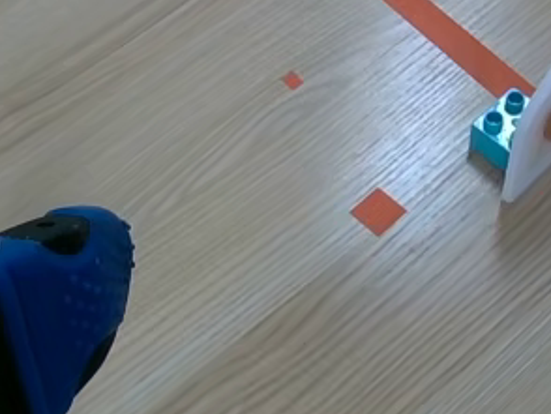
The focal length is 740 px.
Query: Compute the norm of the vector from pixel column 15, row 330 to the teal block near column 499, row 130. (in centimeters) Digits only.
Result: 29.4
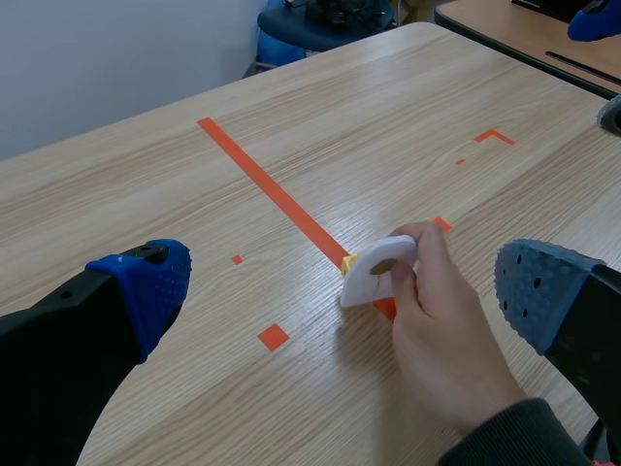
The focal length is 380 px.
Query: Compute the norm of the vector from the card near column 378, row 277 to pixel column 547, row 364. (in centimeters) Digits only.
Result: 16.2
